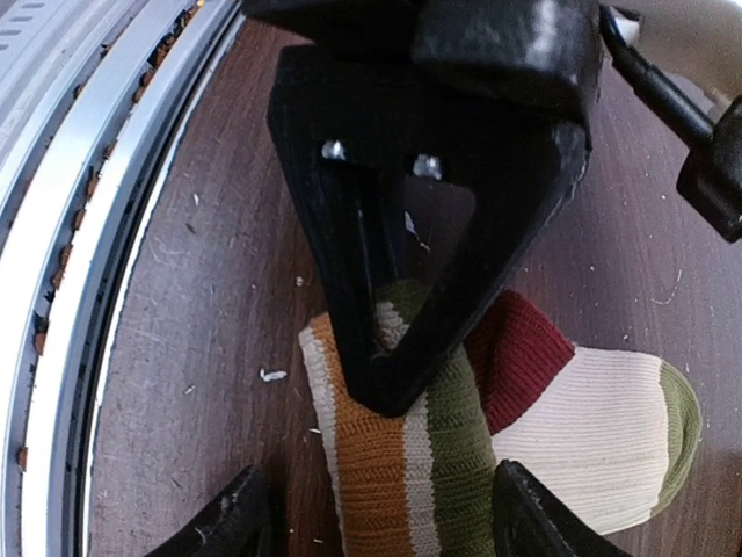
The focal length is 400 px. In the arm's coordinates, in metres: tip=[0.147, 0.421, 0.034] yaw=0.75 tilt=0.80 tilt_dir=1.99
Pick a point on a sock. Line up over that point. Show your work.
Sock: pixel (413, 475)
Spot straight below the gripper: (382, 488)
Gap right in the image ~ 0.005 m
Gap up in the image ~ 0.005 m
Image right, in the arm's axes = (cos(yaw), sin(yaw)) = (cos(0.75), sin(0.75)) = (0.732, 0.682)
Image up, in the arm's axes = (-sin(yaw), cos(yaw)) = (-0.682, 0.732)
Move = gap right * image right + gap up * image up = 0.005 * (0.732, 0.682) + 0.005 * (-0.682, 0.732) = (0.000, 0.007) m
New position = tip + move = (0.147, 0.421) + (0.000, 0.007) = (0.147, 0.428) m
Length of the move = sqrt(0.000**2 + 0.007**2) = 0.007 m
Lined up to begin with (within 0.02 m)? 0.007 < 0.02, so yes
